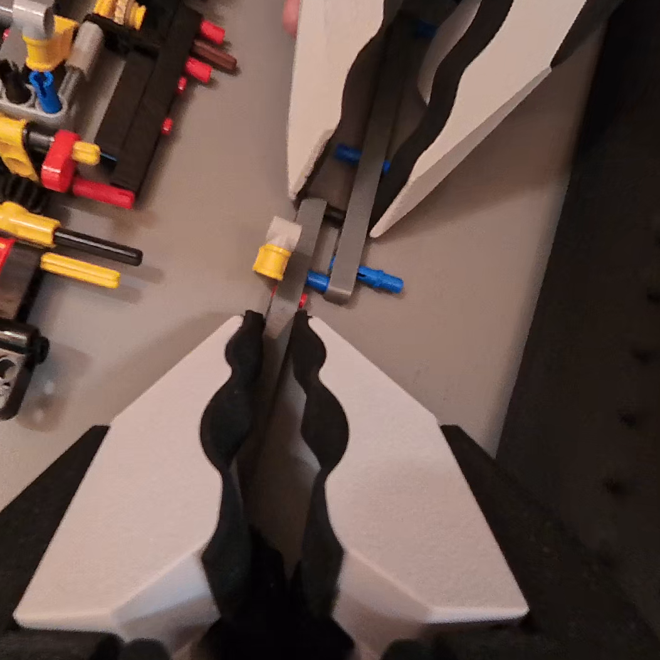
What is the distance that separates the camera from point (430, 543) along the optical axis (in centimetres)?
7.2

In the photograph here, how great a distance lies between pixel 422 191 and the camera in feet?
0.541

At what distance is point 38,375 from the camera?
0.128 meters

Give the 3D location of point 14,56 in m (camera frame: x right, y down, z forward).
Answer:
(-0.091, -0.077, 0.145)

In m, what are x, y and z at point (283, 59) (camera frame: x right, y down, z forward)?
(-0.018, -0.092, 0.185)

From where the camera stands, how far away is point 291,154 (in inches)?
6.07

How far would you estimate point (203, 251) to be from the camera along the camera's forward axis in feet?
0.506

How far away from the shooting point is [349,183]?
0.586 feet

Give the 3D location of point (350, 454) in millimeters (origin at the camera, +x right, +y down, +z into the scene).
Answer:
(3, 23, 88)

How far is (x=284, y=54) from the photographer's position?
186 millimetres

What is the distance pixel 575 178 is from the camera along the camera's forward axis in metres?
0.201

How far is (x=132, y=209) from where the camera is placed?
0.495 feet
